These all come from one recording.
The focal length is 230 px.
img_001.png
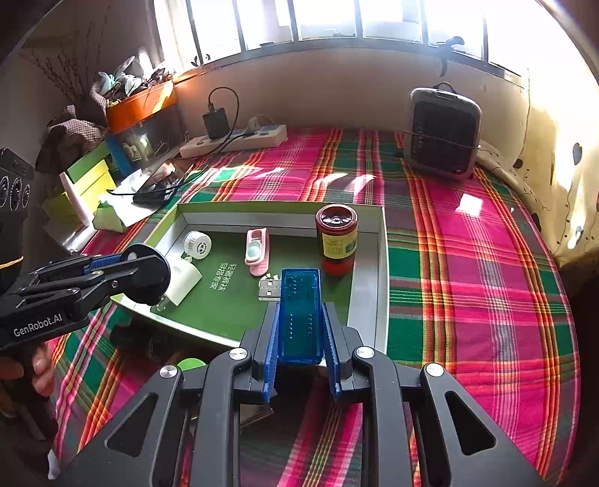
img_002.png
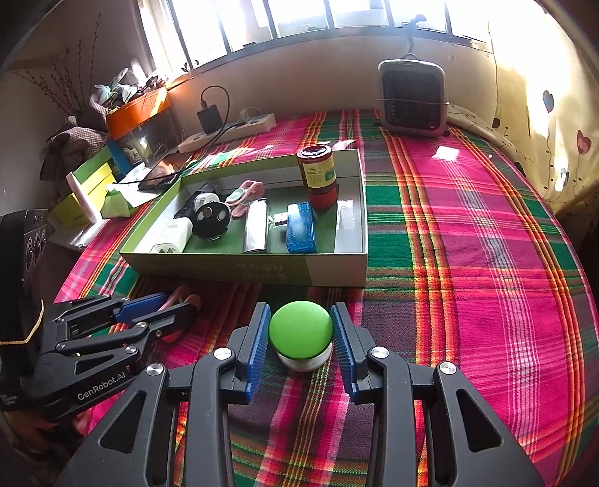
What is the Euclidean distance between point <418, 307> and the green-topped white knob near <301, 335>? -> 8.3 centimeters
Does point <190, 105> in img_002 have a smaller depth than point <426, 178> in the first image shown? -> nope
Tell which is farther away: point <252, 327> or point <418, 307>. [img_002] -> point <418, 307>
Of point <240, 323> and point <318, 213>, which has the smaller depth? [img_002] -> point <240, 323>
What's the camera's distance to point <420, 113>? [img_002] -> 27.9 centimeters
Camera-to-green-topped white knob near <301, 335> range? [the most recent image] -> 10.9 centimeters
